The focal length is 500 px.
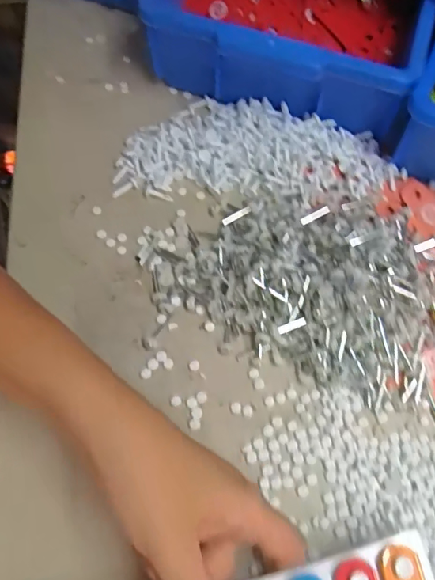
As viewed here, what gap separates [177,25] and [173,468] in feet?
1.069

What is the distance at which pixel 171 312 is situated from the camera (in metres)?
0.395

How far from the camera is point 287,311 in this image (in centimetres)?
37.4

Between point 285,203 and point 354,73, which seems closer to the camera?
point 354,73

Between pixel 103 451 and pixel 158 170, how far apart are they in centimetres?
24.8

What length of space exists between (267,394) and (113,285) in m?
0.145

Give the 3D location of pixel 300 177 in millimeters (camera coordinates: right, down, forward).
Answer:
(74, -100, 436)

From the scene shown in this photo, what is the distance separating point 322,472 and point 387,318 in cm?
11.5

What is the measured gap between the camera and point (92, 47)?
502 millimetres

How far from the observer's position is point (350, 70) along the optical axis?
0.372 metres

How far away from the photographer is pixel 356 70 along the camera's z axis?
14.61 inches

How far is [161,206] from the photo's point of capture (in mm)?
435

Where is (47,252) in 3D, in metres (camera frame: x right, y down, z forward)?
(-0.134, -0.032, 0.415)

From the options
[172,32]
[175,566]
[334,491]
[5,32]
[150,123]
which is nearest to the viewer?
[175,566]

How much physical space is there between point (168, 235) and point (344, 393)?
186mm

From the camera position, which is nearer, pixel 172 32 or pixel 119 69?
pixel 172 32

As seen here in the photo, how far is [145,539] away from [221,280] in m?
0.184

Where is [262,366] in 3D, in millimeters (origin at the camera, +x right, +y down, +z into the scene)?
(34, 55, 380)

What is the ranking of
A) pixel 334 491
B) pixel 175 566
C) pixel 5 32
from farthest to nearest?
pixel 5 32, pixel 334 491, pixel 175 566

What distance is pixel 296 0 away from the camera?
1.523ft

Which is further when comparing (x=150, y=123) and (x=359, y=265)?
(x=150, y=123)

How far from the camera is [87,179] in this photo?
0.440 m

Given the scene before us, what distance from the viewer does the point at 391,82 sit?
37.4cm
